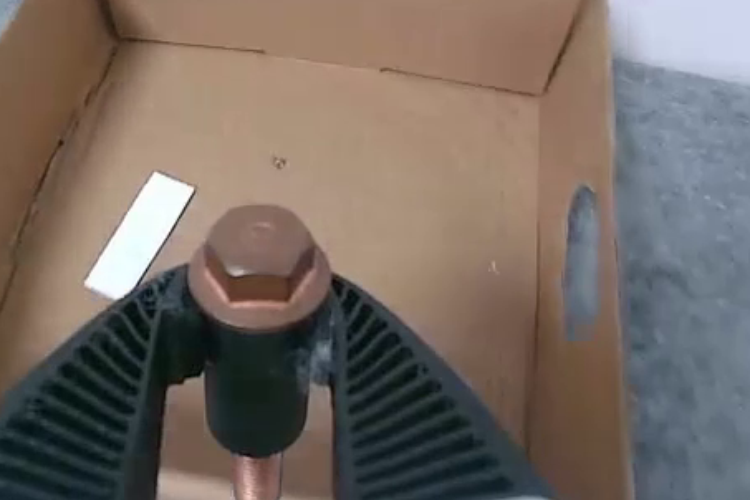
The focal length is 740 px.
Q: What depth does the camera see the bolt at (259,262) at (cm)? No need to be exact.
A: 11 centimeters, roughly.
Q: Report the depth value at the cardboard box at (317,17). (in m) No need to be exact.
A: Close to 0.30 meters.
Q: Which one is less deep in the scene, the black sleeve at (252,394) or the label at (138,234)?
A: The black sleeve is closer.
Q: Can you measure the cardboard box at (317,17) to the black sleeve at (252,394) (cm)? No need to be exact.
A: Around 20 centimeters, point to point.
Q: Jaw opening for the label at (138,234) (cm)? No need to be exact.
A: 2 centimeters wide.
